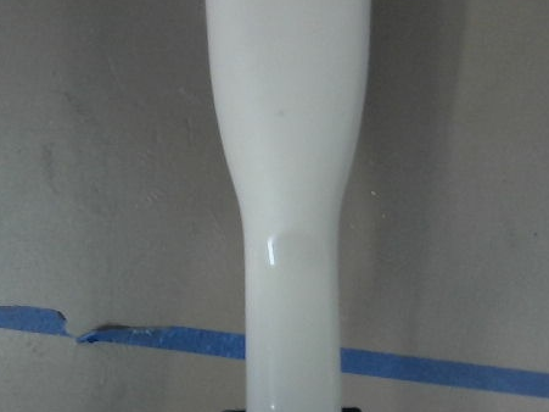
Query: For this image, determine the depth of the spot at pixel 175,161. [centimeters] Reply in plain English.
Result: I'd say 19.5 cm.
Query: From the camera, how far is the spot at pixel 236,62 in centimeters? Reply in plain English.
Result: Roughly 13.3 cm.
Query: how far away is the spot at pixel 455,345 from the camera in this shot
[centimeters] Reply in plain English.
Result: Somewhere near 20.7 cm.
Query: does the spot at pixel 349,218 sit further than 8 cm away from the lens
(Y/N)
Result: Y
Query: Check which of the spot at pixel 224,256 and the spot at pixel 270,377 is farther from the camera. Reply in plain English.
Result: It would be the spot at pixel 224,256.
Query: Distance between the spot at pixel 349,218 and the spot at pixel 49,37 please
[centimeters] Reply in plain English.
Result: About 11.8 cm apart.
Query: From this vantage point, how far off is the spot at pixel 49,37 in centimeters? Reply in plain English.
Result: Around 18.7 cm.
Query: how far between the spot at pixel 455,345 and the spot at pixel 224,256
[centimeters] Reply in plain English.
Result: That's roughly 9.1 cm.
